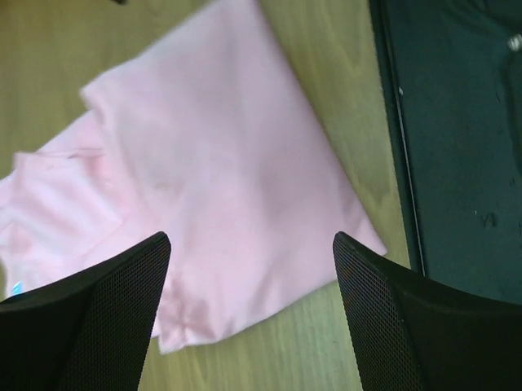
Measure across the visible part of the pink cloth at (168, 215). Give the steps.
Real span ≈ 27.8 cm
Edges: (97, 78), (231, 335)
Apparent span = √((231 - 97)² + (335 - 78)²) = 290 px
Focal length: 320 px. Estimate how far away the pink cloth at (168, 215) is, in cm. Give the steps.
Depth = focal length × real span / apparent span = 320 × 27.8 / 290 = 30.7 cm
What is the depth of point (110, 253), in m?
0.318
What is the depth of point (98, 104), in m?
0.316
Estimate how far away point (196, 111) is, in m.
0.292
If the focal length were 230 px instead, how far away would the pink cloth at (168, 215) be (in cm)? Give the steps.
Depth = focal length × real span / apparent span = 230 × 27.8 / 290 = 22.0 cm
